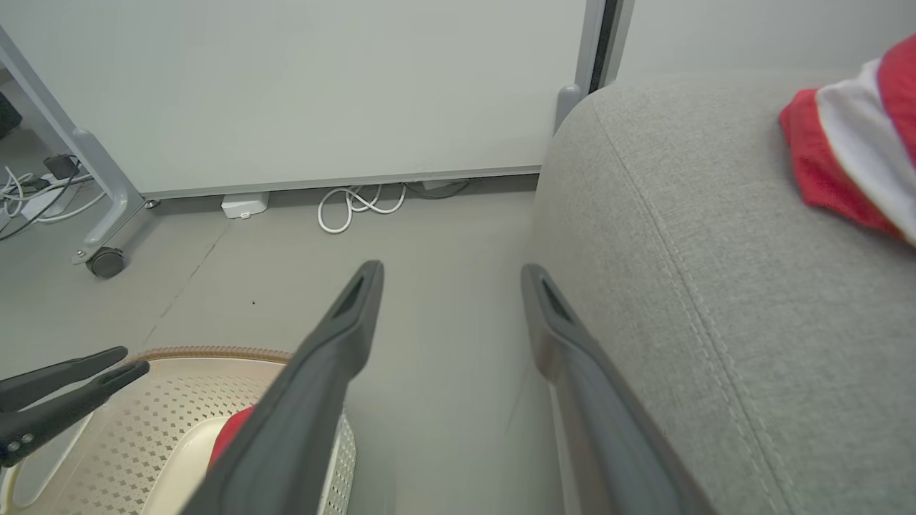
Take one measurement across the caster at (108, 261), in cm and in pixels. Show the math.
True size ≈ 6.8 cm
Endpoints: (95, 275), (120, 249)
Apparent size = sqrt((120 - 95)^2 + (275 - 249)^2) = 36 px
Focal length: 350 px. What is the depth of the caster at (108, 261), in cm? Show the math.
Distance = focal length * true size / apparent size = 350 * 6.8 / 36 = 66.1 cm
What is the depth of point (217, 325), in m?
0.594
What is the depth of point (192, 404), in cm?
44.0
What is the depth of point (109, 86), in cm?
59.8
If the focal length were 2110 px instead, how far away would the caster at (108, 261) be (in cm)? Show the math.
Distance = focal length * true size / apparent size = 2110 * 6.8 / 36 = 398.6 cm
